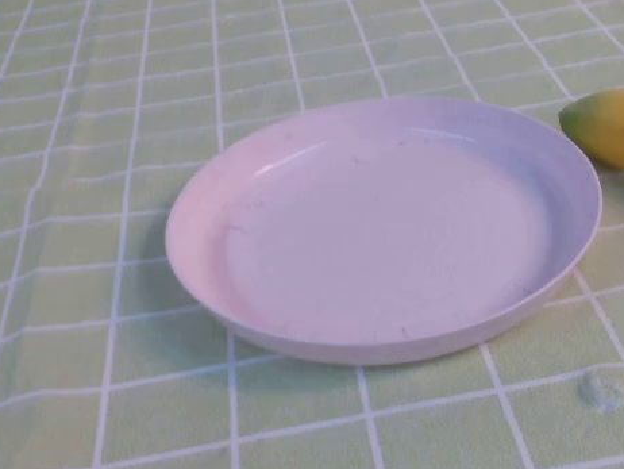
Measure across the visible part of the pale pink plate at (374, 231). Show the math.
Physical size ≈ 18.4 cm
Edges: (166, 243), (599, 220)
Size in the image = √((599 − 166)² + (243 − 220)²) = 434 px
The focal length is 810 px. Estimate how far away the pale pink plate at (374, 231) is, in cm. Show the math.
Depth = focal length × physical size / size in the image = 810 × 18.4 / 434 = 34.3 cm
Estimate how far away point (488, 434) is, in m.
0.281
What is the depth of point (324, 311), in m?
0.336
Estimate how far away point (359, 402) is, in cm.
29.8
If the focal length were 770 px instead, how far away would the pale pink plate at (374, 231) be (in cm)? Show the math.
Depth = focal length × physical size / size in the image = 770 × 18.4 / 434 = 32.6 cm
